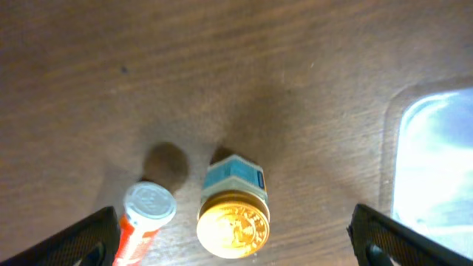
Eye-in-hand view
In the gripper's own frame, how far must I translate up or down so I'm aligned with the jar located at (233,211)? down 2.1 cm
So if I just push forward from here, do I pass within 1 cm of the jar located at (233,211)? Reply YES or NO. NO
